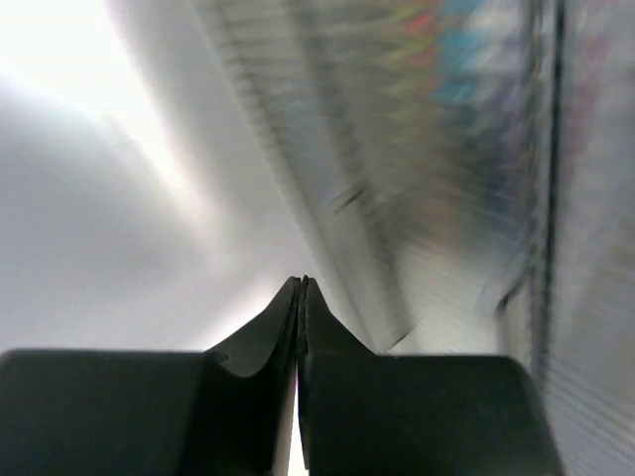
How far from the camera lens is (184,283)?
153 millimetres

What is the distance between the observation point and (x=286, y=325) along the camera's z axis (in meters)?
0.096

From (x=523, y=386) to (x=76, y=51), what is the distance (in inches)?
5.01

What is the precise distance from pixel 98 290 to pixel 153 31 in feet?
0.284

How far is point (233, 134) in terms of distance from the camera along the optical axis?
142mm

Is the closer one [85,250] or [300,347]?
[300,347]

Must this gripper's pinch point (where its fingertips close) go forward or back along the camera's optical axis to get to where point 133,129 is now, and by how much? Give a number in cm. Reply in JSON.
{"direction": "back", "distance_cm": 2.8}

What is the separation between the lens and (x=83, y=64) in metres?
0.107

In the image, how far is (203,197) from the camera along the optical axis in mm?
145

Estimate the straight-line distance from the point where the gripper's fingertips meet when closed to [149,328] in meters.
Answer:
0.062

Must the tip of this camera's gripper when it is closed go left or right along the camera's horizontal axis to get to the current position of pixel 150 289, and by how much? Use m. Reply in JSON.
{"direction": "left", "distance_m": 0.057}

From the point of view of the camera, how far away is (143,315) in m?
0.148

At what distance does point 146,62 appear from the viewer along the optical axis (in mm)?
116

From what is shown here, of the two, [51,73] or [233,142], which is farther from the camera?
[233,142]

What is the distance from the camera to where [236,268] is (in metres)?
0.165

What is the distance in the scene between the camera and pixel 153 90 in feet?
0.395

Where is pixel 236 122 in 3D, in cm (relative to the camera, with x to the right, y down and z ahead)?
(-2.9, -4.4, 14.0)

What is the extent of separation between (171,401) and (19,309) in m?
0.123

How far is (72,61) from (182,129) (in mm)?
35

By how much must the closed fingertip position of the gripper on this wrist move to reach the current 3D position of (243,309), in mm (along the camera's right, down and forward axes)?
(-27, 13, 25)

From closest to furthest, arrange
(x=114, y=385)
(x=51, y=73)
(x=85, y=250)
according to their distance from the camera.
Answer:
(x=114, y=385), (x=51, y=73), (x=85, y=250)

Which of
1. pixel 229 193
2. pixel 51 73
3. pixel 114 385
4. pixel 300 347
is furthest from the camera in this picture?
pixel 229 193

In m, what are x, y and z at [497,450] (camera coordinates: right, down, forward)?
(0.014, 0.016, 0.030)

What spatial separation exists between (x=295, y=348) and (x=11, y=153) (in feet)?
0.311

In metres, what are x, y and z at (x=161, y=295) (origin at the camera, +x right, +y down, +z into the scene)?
(-0.060, 0.020, 0.149)

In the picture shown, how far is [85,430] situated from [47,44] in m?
0.110

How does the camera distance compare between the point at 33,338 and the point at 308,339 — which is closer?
the point at 308,339
